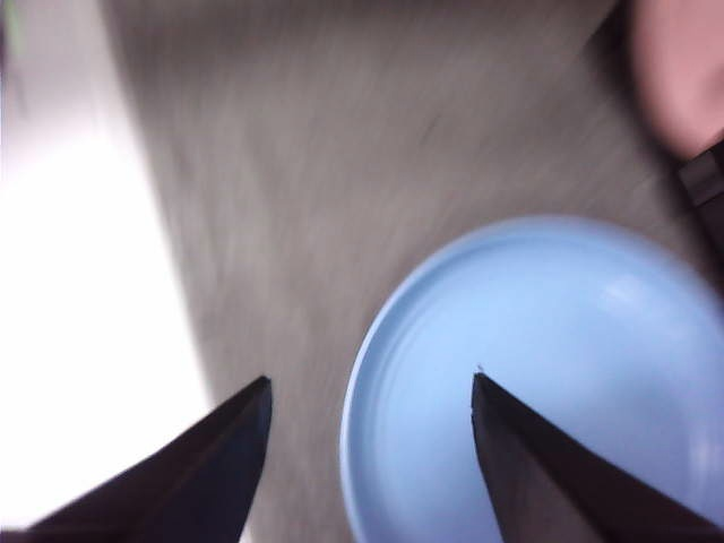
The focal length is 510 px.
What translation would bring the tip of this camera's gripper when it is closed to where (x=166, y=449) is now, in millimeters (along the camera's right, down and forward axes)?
(-36, 1, -35)

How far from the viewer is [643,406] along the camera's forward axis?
24.4 cm

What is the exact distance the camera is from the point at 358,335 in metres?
0.25

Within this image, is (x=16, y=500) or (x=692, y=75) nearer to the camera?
(x=16, y=500)

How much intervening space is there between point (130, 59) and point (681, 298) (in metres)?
0.30

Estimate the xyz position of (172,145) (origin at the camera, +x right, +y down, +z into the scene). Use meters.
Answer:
(-0.104, -0.065, 0.268)

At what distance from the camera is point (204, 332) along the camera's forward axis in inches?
9.79

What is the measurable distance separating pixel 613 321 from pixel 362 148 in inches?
6.08

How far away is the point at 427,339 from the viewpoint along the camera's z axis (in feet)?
0.81

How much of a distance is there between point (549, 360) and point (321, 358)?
0.11 meters

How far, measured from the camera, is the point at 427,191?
0.882 ft

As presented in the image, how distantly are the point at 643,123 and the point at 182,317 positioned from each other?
0.27 metres

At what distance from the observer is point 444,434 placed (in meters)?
0.24

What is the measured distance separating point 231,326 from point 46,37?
186mm

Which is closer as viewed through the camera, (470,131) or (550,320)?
(550,320)

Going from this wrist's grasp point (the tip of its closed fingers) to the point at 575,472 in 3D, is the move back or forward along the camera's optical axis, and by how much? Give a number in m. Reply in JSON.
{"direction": "back", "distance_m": 0.046}

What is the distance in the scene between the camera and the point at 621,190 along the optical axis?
0.903 ft

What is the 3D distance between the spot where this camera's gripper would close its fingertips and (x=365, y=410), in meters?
0.12

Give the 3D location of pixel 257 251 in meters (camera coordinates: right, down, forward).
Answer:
(-0.058, -0.009, 0.258)

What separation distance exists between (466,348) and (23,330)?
0.21m

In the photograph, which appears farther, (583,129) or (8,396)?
(583,129)

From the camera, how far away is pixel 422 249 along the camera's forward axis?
0.857ft

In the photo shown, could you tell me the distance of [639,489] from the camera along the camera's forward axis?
0.239 feet

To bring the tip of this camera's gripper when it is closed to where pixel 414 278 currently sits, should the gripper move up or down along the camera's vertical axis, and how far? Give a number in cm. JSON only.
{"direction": "up", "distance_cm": 2.5}

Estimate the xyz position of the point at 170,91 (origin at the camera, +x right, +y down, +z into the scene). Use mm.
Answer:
(-107, -95, 273)
